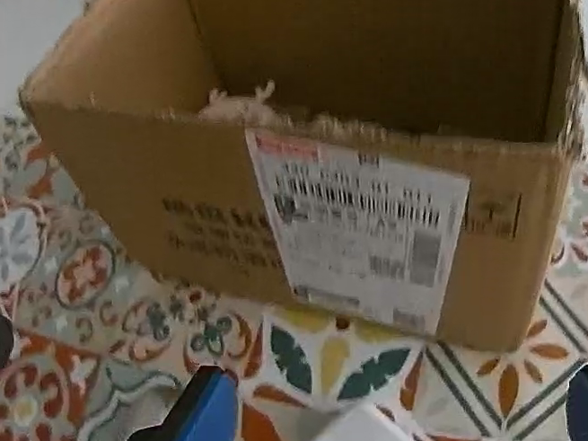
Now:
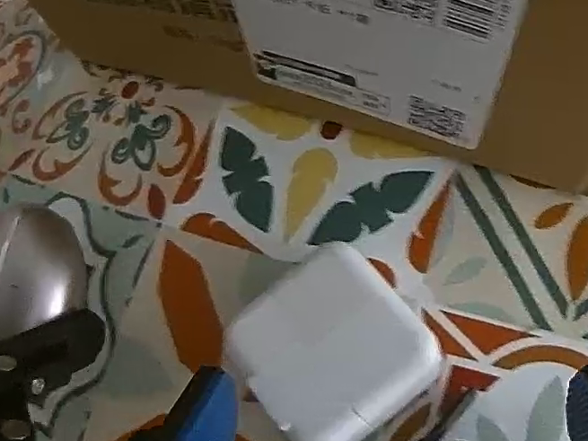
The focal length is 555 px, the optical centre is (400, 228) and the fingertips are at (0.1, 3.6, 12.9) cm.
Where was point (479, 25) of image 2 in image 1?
[427, 282]
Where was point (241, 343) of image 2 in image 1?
out of view
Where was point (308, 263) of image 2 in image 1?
[344, 414]
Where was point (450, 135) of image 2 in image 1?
[418, 327]
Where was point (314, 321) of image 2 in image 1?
out of view
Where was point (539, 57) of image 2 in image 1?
[461, 293]
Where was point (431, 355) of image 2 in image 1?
out of view
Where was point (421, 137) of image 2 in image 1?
[401, 328]
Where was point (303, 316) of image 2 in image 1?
out of view
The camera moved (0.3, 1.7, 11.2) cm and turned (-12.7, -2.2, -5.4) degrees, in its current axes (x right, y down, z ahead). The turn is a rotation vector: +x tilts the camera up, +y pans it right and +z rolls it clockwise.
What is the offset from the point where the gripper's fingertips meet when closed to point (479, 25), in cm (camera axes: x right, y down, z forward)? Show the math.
Same point in image 1: (427, 282)
Lens distortion: noticeable, but triangulation still works here
Without the rotation = (427, 282) rotated by (12.7, 2.2, 5.4) degrees = (449, 162)
Shift in y = 162 − 25 = 137 px
Pixels from centre = 162 − 228 = -66 px
Depth = (focal length × move down − pixels from centre × move ahead) ÷ shift = (555 × 1.7 − (-66) × 11.2) ÷ 137 = (943.5 − (-739.2)) ÷ 137 = 1682.7 ÷ 137 = 12.3 cm
Right of the camera ≈ 1.8 cm
Down from the camera ≈ -4.8 cm
From the fingertips = (right, down, depth) − fingertips = (1.8, -4.8, 12.3) − (0.1, 3.6, 12.9) = (1.7, -8.4, -0.6) cm
Between the fingers? no
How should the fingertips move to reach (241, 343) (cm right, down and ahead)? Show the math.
Same point in image 1: out of view, so can't triangulate
Depth by eye ≈ 13.7 cm
Right of the camera ≈ -4.1 cm
Down from the camera ≈ 3.0 cm
From the fingertips = (right, down, depth) − fingertips = (-4.1, 3.0, 13.7) − (0.1, 3.6, 12.9) = (-4.2, -0.6, 0.8) cm
Between the fingers? maybe
